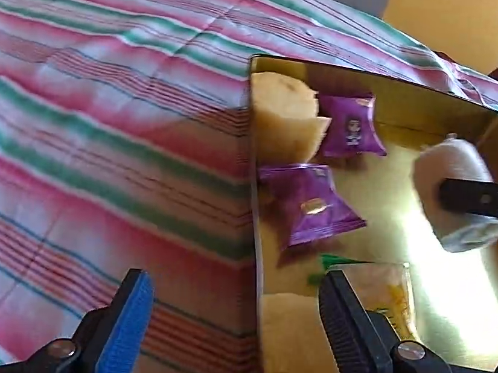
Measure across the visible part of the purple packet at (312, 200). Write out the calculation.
Physical size: about 4.8 cm
Edge pixels: (299, 164), (327, 237)
Size in the image = sqrt((327 - 299)^2 + (237 - 164)^2) = 78 px
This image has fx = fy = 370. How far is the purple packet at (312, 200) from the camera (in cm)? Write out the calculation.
Depth = focal length * physical size / size in the image = 370 * 4.8 / 78 = 22.8 cm
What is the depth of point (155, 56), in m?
0.339
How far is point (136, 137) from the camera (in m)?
0.272
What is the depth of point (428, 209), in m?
0.207
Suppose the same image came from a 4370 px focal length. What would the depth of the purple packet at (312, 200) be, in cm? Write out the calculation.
Depth = focal length * physical size / size in the image = 4370 * 4.8 / 78 = 268.9 cm
